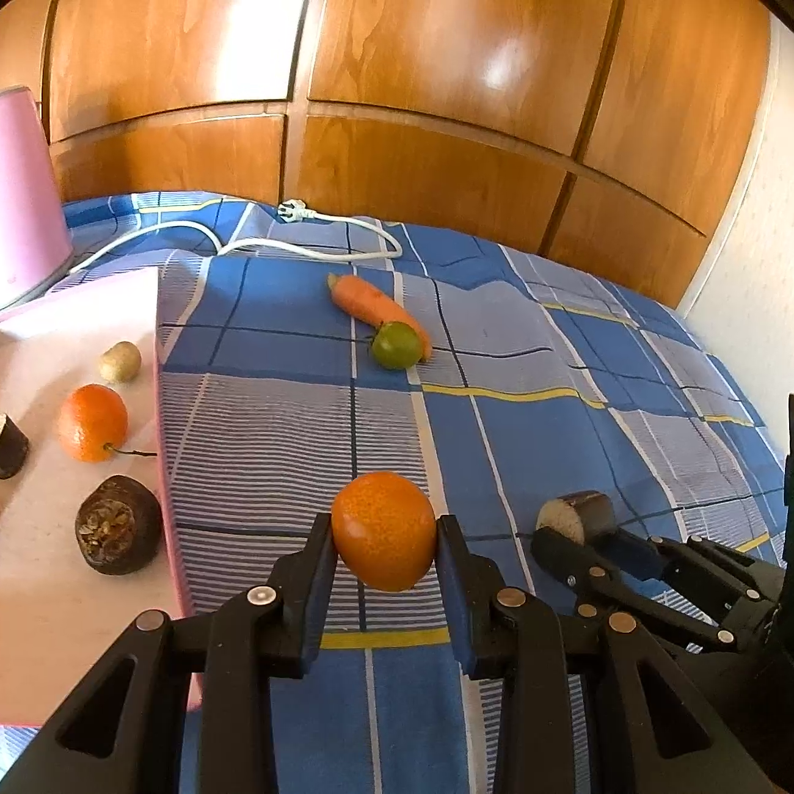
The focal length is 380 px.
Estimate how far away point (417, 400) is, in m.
0.24
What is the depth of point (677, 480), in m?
0.22
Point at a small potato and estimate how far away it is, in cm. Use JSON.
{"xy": [120, 361], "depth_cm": 18.3}
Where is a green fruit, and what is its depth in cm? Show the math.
Location: (397, 346)
Opposite edges: (370, 346), (422, 346)
Size in the image = 422 - 370 = 52 px
Real size ~ 3.4 cm
Distance from the camera = focal length * real size / size in the image = 380 * 3.4 / 52 = 24.8 cm
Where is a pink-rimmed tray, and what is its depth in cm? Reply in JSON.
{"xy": [127, 601], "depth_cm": 11.7}
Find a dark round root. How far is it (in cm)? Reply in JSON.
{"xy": [116, 533], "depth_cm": 11.6}
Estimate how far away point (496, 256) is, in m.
0.42
